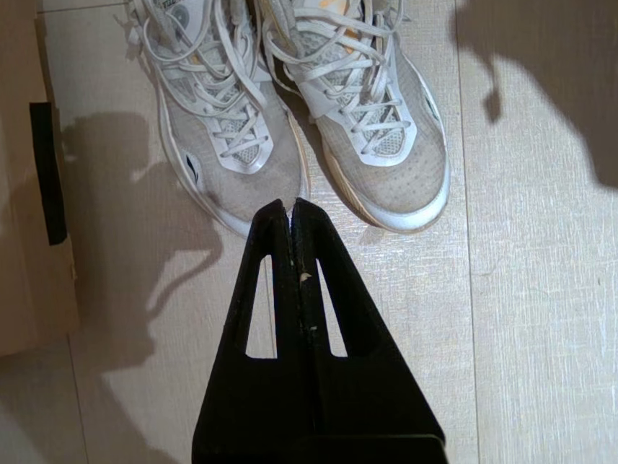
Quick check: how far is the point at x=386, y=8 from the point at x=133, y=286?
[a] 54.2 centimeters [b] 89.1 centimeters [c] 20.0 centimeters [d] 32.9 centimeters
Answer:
d
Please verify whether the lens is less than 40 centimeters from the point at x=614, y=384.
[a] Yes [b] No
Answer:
b
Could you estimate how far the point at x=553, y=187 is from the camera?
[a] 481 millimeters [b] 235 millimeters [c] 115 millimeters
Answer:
a
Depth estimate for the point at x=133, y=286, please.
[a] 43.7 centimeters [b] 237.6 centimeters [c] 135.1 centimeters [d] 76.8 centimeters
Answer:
a
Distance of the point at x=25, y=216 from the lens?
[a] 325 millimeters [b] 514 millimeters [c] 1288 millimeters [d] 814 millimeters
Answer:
a
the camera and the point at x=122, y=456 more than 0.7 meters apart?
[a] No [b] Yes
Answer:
a
